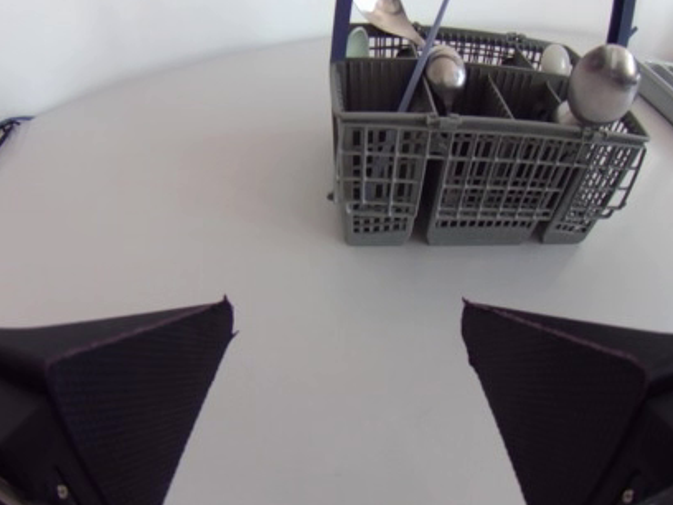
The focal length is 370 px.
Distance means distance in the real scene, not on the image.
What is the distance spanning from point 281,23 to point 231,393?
52.0 centimetres

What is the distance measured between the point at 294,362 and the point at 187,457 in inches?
3.74

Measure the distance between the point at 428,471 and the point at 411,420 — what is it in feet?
0.113

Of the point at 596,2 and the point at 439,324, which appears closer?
the point at 439,324

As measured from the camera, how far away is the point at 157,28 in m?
0.437

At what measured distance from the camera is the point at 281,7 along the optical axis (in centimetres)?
47.4

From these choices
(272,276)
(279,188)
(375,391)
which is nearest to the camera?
(375,391)

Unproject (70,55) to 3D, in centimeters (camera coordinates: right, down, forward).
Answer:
(-41.7, -28.9, 40.9)

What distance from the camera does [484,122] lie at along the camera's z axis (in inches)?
7.35

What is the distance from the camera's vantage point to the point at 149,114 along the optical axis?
0.410 meters

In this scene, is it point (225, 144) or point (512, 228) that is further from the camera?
point (225, 144)

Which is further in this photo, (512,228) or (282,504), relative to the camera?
(512,228)

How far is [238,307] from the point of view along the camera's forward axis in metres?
0.256

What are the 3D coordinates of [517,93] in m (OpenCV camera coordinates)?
(0.145, -0.125, 0.254)

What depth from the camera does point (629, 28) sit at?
0.172 metres

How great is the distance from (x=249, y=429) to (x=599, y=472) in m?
0.201

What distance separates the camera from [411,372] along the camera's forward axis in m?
0.225

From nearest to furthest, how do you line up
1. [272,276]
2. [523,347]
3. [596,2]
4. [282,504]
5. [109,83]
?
[523,347] → [282,504] → [272,276] → [109,83] → [596,2]

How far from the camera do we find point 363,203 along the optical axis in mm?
246

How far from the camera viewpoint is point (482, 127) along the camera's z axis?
0.622ft

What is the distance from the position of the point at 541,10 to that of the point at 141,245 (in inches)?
32.09

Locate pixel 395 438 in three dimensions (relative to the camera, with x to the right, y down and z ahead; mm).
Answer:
(34, 111, 201)

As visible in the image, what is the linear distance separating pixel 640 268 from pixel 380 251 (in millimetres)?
243
